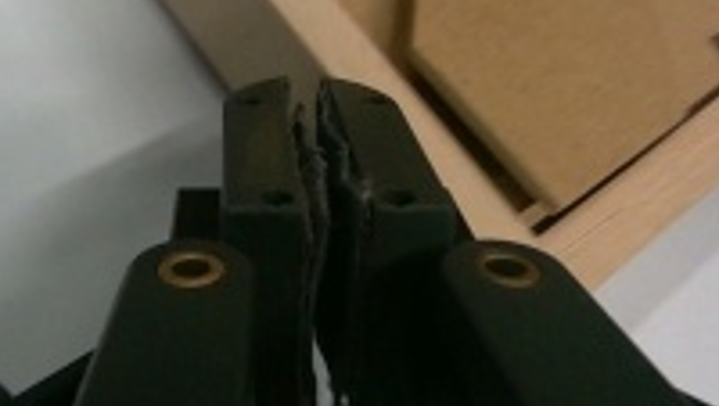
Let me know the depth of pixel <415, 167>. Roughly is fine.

8 centimeters.

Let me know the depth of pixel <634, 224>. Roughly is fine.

11 centimeters.

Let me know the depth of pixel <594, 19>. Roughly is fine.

12 centimeters.

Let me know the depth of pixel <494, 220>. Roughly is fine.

10 centimeters.

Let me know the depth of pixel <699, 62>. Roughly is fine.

13 centimeters.

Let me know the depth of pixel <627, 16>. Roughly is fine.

13 centimeters.

